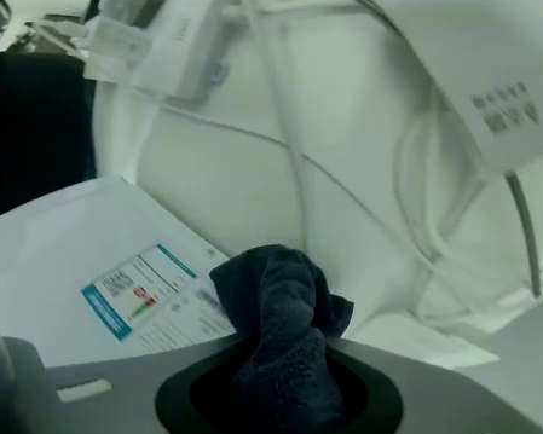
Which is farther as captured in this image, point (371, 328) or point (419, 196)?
point (371, 328)

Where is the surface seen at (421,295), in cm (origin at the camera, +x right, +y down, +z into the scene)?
(10.8, 5.3, 9.9)

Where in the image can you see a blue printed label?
(143, 295)

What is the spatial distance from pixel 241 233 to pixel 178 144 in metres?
0.103

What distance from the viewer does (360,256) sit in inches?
4.56

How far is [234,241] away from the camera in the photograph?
0.162m

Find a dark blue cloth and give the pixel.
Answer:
(282, 339)

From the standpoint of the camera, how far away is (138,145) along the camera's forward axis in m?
0.192

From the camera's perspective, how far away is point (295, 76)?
0.102m

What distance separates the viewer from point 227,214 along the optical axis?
15.7cm

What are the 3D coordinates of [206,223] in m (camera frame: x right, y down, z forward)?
(-0.062, 0.005, 0.171)

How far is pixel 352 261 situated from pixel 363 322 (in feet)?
0.206

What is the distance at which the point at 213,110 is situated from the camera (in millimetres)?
135

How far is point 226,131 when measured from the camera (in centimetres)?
13.5

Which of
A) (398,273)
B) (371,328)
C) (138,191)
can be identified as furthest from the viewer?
(138,191)

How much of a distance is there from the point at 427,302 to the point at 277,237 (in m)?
0.127

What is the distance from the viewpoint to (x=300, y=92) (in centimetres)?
10.4

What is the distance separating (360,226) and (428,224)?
4.1 cm

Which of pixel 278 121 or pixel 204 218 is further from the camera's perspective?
pixel 204 218
